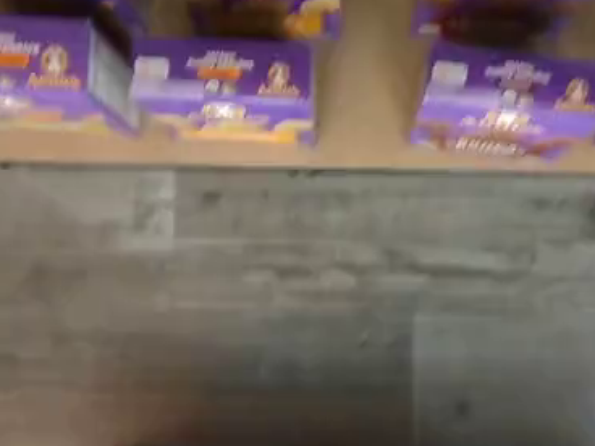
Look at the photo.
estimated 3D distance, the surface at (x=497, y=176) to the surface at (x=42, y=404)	514 millimeters
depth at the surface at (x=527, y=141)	830 millimeters
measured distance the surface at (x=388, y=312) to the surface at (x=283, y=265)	117 millimeters
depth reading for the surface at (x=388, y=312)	982 millimeters
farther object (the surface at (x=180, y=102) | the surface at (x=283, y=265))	The surface at (x=283, y=265)
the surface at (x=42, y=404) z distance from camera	990 millimeters
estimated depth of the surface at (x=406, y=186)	991 millimeters
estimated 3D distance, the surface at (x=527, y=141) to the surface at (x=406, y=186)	185 millimeters
